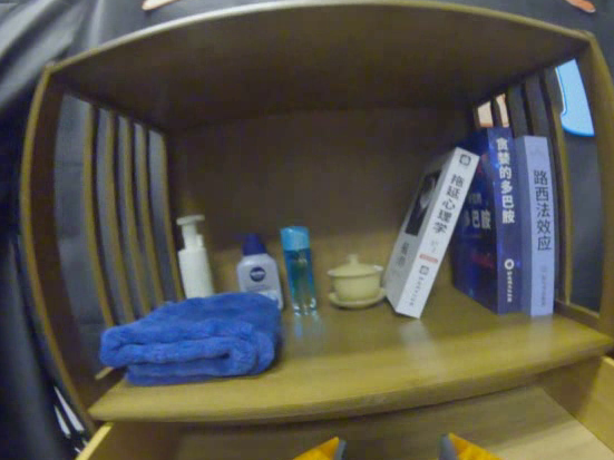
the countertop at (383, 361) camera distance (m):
0.304
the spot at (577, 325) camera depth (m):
0.299
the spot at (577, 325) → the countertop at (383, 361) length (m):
0.222
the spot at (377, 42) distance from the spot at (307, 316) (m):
0.411
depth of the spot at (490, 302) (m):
0.403
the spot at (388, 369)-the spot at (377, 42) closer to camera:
spot at (388, 369)
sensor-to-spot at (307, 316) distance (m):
0.496
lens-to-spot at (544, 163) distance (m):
0.357
